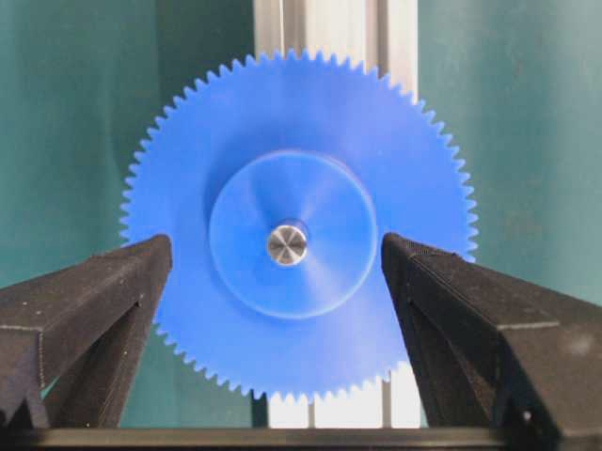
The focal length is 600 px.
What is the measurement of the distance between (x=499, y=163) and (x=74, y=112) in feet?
0.567

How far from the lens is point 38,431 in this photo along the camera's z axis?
0.321ft

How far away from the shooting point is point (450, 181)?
0.592 feet

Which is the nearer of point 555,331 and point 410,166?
point 555,331

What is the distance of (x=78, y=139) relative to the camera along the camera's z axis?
247 millimetres

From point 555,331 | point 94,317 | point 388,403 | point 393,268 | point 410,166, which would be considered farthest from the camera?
point 388,403

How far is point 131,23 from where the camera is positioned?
0.785 ft

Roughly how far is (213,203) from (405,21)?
10.3 centimetres

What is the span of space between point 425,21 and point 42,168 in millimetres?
166

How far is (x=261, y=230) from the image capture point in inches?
6.97

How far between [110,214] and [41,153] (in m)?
0.038

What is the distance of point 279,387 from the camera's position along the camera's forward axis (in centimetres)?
20.0

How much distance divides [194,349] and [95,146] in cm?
9.9

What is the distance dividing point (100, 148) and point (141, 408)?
112 mm

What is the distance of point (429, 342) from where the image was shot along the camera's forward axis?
0.136 metres

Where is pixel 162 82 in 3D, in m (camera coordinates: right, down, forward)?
(-0.051, -0.056, 0.241)

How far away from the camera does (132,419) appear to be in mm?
259

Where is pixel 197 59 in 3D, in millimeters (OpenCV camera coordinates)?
(-37, -65, 239)

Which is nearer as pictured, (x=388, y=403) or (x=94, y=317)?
(x=94, y=317)

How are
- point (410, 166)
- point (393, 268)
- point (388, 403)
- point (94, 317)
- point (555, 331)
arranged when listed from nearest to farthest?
point (555, 331), point (94, 317), point (393, 268), point (410, 166), point (388, 403)

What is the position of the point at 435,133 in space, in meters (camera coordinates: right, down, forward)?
(0.043, -0.026, 0.178)

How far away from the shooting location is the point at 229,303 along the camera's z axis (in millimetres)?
193

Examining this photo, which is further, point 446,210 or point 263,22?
point 263,22
